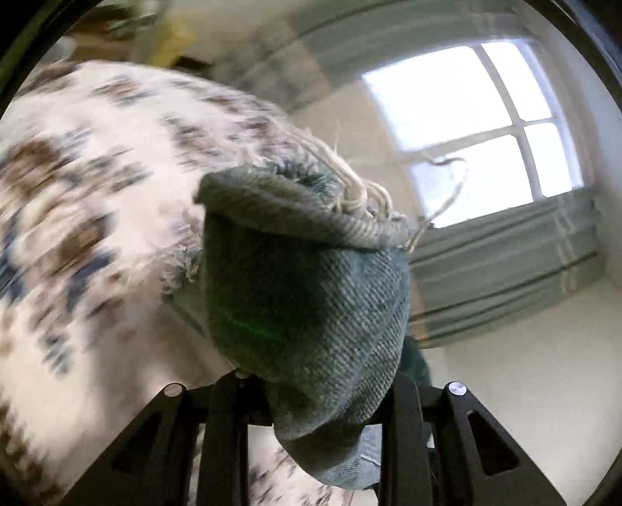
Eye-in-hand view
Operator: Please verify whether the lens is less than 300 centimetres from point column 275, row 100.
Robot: yes
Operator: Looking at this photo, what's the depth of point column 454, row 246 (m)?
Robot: Maybe 1.383 metres.
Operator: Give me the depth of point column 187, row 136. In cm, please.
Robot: Looks like 55.4 centimetres.
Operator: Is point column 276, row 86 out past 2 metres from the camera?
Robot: no
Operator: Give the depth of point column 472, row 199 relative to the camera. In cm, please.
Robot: It's about 144.9 centimetres away.
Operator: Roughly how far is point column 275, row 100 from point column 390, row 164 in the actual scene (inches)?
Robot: 36.2 inches
